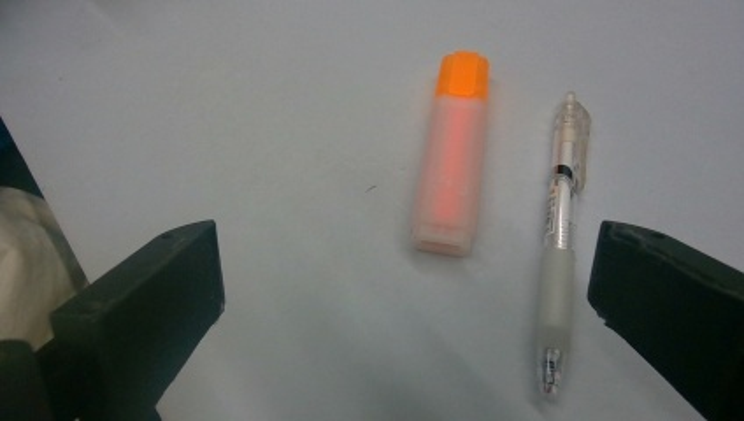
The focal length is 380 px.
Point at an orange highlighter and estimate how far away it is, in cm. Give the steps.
Position in the image: (453, 164)
Edge pixels: (426, 149), (483, 156)
Size in the image = sqrt((483 - 426)^2 + (156 - 149)^2) = 57 px
Physical size ≈ 2.6 cm
Distance from the camera = focal length * physical size / size in the image = 380 * 2.6 / 57 = 17.3 cm
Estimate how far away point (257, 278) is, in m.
0.157
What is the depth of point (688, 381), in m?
0.070
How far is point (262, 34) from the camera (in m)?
0.255
